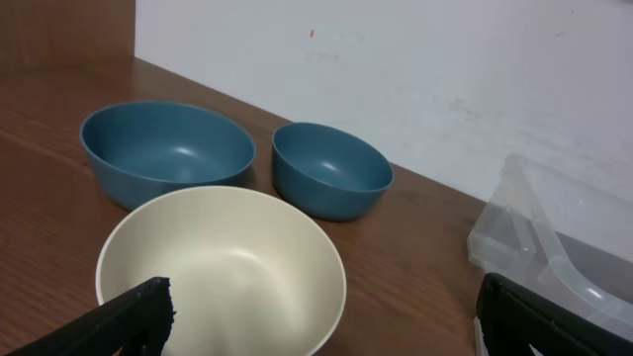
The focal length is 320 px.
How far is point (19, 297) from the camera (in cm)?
22.5
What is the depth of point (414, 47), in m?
0.514
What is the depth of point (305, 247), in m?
0.284
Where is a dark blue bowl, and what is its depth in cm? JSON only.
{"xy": [165, 147], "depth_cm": 40.3}
